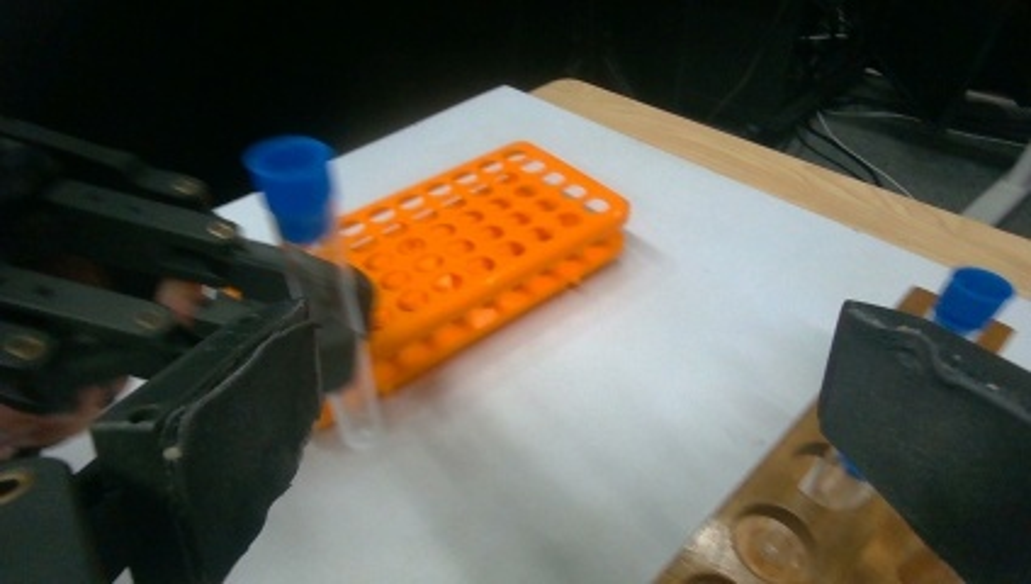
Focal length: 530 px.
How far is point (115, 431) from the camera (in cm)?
5.4
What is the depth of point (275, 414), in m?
0.074
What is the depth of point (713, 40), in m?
1.408
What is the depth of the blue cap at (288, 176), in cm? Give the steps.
Real span ≈ 2.2 cm
Opposite edges: (288, 137), (288, 239)
Span in pixels = 239 - 137 = 102 px
Depth = focal length × real span / span in pixels = 530 × 2.2 / 102 = 11.4 cm
